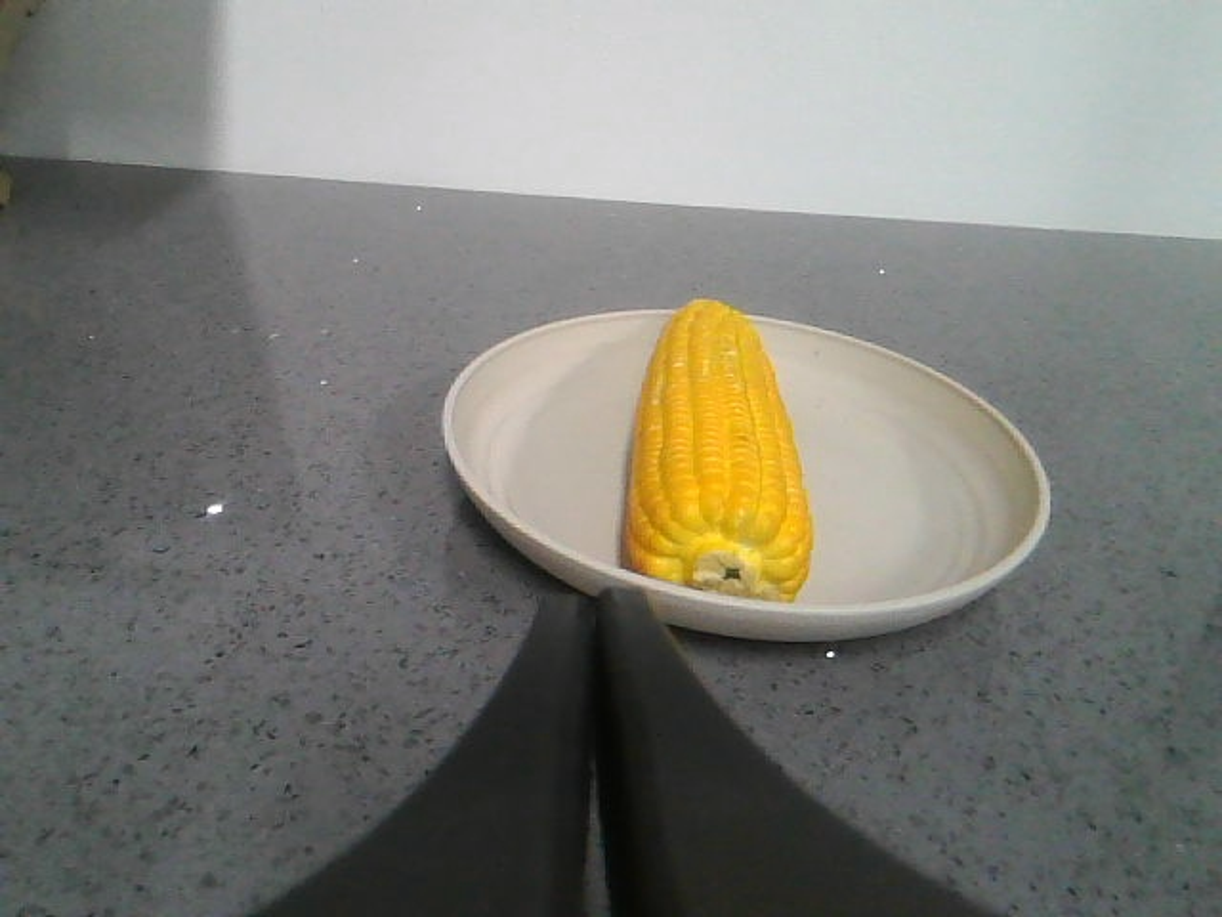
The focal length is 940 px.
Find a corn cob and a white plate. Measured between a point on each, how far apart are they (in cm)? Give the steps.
Corn cob: pixel (718, 511), depth ≈ 23.8 cm
White plate: pixel (927, 488), depth ≈ 32.5 cm
Offset in the image plane ≈ 8.3 cm
Depth offset = 32.5 − 23.8 = 8.7 cm
Distance = √(offset in the image plane² + depth offset²) = √(8.3² + 8.7²) = 12.0 cm
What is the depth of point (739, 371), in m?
0.296
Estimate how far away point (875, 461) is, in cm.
34.3
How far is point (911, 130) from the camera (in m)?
0.626
